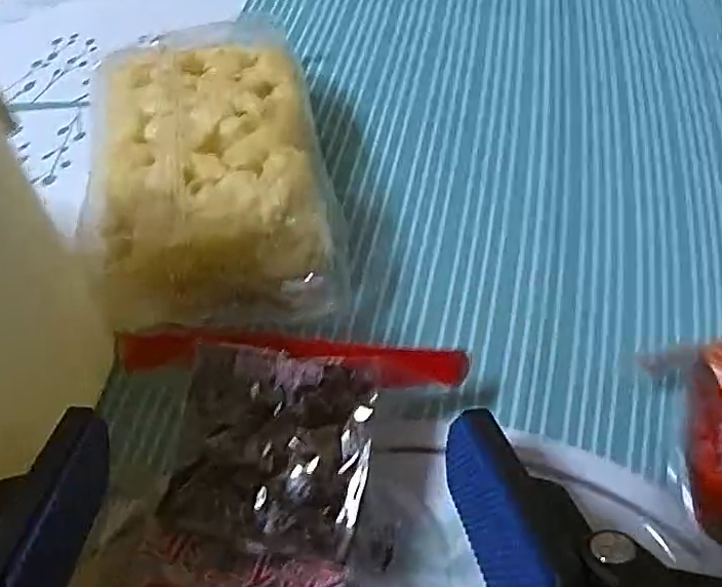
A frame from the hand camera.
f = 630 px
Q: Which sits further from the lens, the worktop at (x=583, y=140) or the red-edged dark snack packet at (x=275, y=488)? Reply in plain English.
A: Given the red-edged dark snack packet at (x=275, y=488) and the worktop at (x=583, y=140), the farther one from the lens is the worktop.
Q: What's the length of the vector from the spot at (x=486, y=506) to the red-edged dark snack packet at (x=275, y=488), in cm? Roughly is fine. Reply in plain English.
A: Going straight from the spot at (x=486, y=506) to the red-edged dark snack packet at (x=275, y=488) covers 4 centimeters.
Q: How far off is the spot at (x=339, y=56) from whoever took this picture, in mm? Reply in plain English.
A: Looking through the camera, the spot at (x=339, y=56) is about 209 millimeters away.
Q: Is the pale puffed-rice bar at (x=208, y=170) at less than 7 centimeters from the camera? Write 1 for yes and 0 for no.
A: 0
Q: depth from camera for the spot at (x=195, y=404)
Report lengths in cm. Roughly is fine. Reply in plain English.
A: The range from the camera to the spot at (x=195, y=404) is 12 centimeters.
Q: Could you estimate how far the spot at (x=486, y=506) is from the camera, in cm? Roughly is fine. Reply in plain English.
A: In this image, the depth of the spot at (x=486, y=506) is roughly 10 centimeters.
